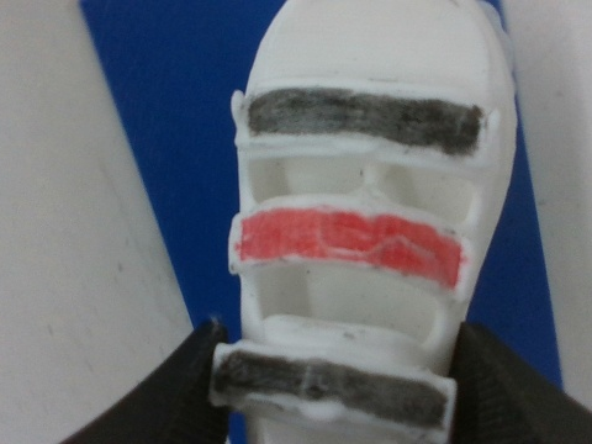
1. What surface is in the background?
A white surface with a flat blue area
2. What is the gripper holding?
The gripper appears to be holding a white sandal with dark and red bands across its straps.
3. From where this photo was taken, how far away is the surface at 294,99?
98 mm or so.
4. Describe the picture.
A close-up shows a white sandal with two dark bands and one red band between dark gripper fingers, above a blue area on a white surface.
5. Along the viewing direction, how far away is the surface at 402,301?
That's 98 mm.
